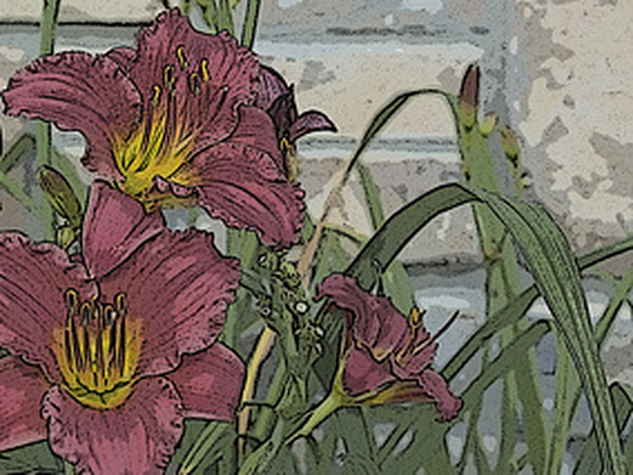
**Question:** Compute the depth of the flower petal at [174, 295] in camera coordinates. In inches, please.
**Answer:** 31.4

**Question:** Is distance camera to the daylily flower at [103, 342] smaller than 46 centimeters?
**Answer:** no

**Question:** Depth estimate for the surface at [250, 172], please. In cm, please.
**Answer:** 82.5

